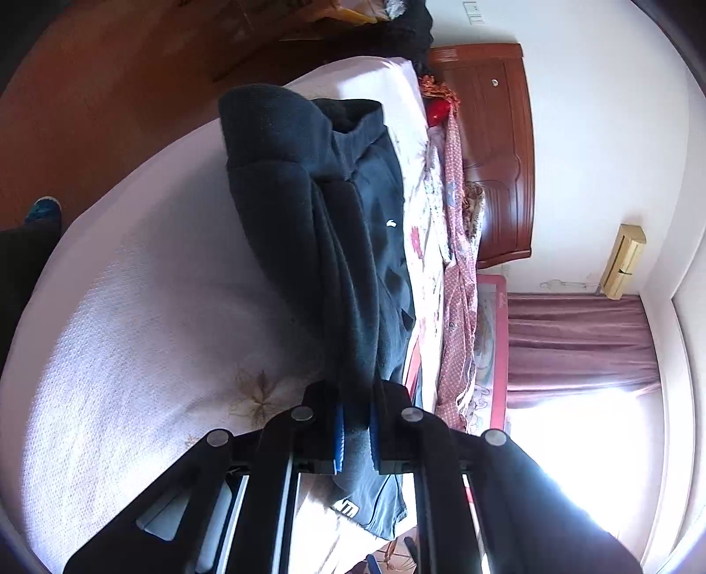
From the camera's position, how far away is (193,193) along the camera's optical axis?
127mm

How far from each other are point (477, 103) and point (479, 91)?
88mm

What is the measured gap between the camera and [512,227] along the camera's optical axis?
1965 millimetres

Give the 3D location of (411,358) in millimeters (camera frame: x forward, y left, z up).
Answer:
(585, -132, -138)

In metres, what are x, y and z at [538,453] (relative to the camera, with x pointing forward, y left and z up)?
(1.752, -1.726, -1.445)

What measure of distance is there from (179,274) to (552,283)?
3212mm

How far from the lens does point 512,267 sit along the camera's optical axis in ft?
7.92

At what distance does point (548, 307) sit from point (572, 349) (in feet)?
1.89

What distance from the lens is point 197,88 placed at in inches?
21.94

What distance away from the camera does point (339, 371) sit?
0.331 feet

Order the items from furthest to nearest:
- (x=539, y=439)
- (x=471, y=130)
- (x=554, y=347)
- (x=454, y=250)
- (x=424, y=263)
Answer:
(x=554, y=347) → (x=539, y=439) → (x=471, y=130) → (x=454, y=250) → (x=424, y=263)

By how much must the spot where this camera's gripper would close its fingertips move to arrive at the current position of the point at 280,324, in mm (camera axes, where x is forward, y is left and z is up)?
(71, 55, 14)

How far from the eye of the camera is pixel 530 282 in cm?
249.7

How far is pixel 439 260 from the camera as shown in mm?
1037

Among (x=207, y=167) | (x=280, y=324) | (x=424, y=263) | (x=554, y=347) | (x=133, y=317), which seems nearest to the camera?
(x=133, y=317)

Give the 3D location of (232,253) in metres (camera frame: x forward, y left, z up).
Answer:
(0.157, 0.075, 0.027)

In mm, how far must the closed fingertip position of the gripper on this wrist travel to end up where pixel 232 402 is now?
87

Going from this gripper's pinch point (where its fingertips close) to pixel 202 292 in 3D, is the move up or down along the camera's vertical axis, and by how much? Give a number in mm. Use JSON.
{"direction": "up", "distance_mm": 37}

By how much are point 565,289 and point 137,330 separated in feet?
11.06

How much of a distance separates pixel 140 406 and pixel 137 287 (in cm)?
5.9

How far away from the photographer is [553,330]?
7.364ft

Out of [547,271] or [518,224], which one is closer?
[518,224]

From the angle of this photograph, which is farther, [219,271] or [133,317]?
[219,271]

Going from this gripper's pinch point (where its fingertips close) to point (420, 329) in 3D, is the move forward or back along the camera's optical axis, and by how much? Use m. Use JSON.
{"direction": "forward", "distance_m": 0.557}

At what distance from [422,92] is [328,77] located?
970mm

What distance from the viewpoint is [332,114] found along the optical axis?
0.23 meters

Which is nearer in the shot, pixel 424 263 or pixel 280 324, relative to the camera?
pixel 280 324
